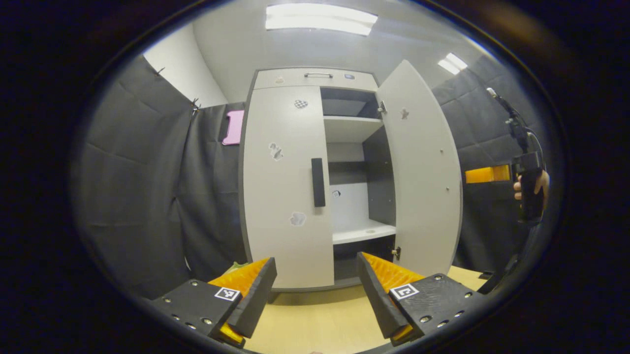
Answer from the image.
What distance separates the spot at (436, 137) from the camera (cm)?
Roughly 32.3 cm
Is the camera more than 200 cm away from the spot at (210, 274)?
Nope
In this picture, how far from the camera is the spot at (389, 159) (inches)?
Roughly 22.6 in
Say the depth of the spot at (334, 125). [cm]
Roughly 58.1 cm
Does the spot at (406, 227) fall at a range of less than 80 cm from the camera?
Yep
